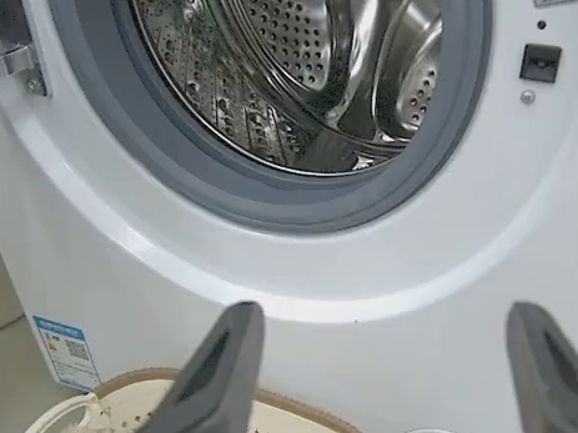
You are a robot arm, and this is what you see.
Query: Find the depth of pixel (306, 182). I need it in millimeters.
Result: Approximately 523 mm.
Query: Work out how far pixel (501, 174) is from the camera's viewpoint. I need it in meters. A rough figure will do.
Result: Approximately 0.42 m.
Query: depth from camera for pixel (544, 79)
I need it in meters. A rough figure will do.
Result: Approximately 0.37 m.
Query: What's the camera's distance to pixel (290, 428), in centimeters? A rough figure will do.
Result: Approximately 58 cm.
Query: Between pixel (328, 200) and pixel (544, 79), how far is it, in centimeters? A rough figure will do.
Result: Approximately 19 cm.
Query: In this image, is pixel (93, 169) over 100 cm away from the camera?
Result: Nope.
